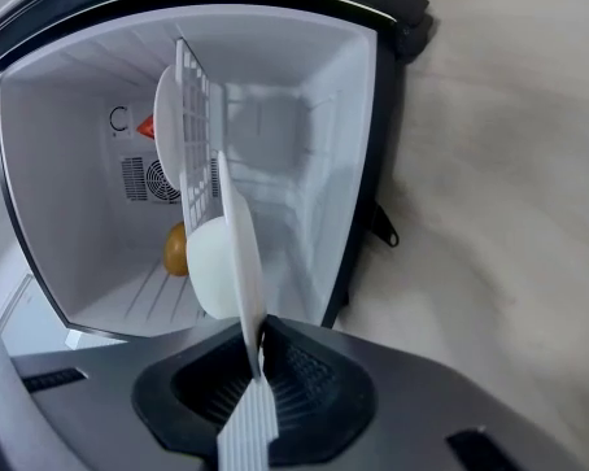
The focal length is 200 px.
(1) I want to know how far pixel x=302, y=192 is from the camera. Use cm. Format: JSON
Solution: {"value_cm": 32.6}
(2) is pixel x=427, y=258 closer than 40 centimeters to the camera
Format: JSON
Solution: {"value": true}
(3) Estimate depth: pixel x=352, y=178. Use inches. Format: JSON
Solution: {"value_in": 7.5}
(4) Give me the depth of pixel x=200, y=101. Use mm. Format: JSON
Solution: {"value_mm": 214}
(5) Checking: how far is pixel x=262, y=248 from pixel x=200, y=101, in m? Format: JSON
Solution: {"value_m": 0.310}
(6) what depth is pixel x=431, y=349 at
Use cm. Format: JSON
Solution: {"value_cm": 15.1}
